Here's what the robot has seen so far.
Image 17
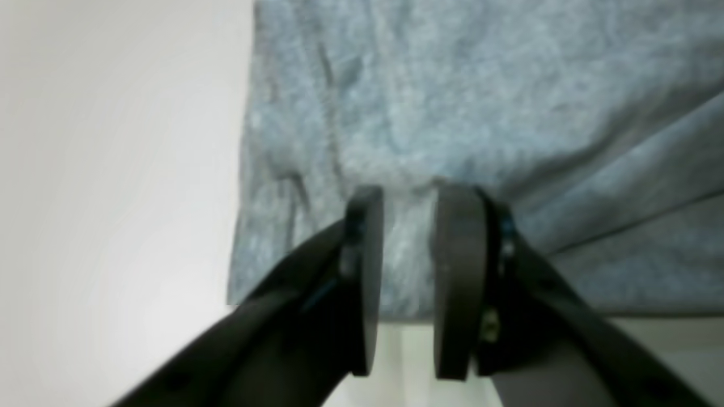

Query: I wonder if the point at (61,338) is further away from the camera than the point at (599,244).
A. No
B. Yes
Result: B.
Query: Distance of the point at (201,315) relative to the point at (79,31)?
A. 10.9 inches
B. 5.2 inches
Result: B.
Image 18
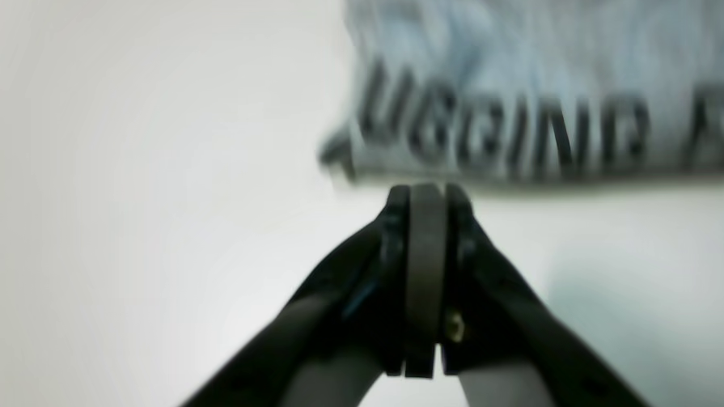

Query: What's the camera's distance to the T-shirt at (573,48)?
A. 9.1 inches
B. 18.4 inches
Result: A.
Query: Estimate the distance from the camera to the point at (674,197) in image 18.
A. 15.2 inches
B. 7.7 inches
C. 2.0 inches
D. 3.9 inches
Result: B.
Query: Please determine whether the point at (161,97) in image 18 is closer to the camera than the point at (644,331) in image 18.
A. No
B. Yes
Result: A.
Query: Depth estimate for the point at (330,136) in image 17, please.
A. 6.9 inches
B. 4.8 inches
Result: A.
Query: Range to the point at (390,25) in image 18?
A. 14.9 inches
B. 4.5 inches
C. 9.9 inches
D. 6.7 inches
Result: C.
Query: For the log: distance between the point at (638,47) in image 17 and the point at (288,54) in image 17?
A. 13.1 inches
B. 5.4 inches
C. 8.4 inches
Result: B.
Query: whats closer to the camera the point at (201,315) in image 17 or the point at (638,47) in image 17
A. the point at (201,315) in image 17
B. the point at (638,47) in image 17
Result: B.
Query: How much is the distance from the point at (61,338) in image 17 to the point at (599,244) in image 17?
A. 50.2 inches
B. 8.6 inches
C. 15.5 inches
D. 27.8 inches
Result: B.
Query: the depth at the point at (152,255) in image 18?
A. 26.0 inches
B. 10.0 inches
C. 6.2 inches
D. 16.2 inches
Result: B.
